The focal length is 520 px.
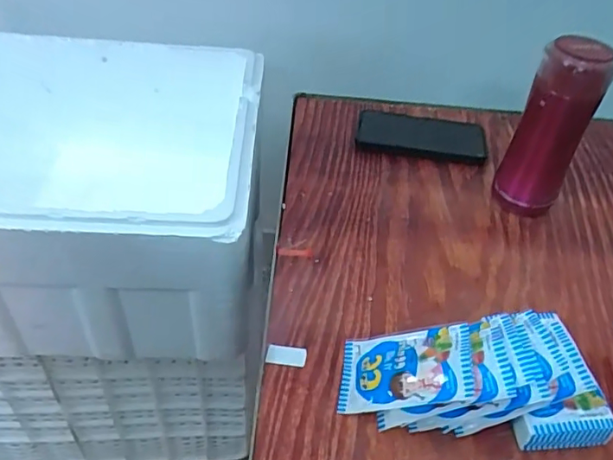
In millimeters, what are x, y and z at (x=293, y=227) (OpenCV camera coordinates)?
(-14, -2, 561)

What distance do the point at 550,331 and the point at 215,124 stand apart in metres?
0.701

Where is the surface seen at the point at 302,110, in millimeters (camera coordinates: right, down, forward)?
(-6, -172, 747)

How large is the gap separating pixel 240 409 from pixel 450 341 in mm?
559

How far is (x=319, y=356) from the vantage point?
0.442m

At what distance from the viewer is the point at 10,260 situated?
0.533m

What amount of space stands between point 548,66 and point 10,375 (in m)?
0.807

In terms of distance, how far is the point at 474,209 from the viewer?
1.942 feet

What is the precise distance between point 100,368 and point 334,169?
454mm

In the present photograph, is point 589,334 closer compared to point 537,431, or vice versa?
point 537,431

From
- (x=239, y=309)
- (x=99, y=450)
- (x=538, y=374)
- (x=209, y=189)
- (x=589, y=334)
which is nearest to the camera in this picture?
(x=538, y=374)

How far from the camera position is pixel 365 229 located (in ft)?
1.845

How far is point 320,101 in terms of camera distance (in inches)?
29.34

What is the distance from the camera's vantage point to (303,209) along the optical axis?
58.5 centimetres

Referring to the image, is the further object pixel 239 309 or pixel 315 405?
pixel 239 309

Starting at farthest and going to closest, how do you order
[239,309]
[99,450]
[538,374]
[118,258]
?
1. [99,450]
2. [239,309]
3. [118,258]
4. [538,374]

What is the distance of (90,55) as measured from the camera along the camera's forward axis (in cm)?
80.3

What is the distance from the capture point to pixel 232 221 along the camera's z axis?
53.8 cm

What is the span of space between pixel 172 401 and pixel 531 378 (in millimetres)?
633

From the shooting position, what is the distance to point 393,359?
417 mm

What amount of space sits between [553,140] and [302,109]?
0.350 meters

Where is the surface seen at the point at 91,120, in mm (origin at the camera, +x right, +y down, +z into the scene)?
(-381, -194, 932)

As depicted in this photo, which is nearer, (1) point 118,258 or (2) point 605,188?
(1) point 118,258
